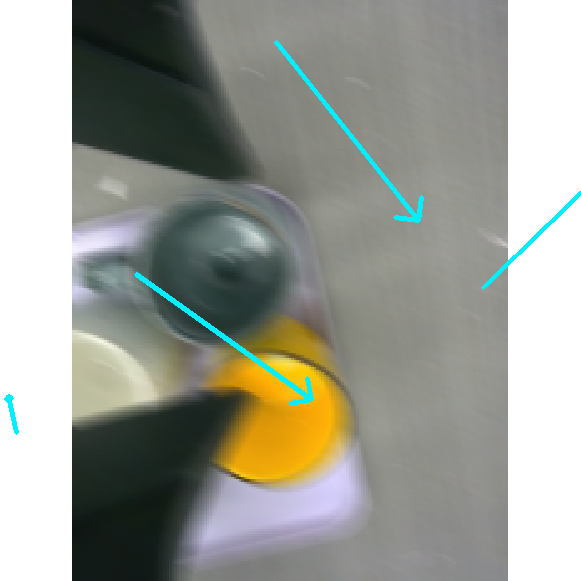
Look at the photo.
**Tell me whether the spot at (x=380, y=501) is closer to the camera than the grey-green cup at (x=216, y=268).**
no

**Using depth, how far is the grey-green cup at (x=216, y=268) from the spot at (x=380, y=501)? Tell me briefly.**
Roughly 262 millimetres in a straight line.

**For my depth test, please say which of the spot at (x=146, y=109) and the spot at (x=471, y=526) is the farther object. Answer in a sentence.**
The spot at (x=471, y=526) is deeper.

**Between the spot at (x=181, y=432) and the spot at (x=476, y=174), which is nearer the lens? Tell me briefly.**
The spot at (x=181, y=432), by the look of it.

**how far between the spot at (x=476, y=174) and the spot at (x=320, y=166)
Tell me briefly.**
117 millimetres or so.

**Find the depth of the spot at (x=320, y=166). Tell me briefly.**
257 millimetres.

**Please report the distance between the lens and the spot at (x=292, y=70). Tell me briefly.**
Looks like 242 millimetres.

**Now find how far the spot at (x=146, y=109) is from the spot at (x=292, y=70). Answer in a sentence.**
They're about 189 millimetres apart.

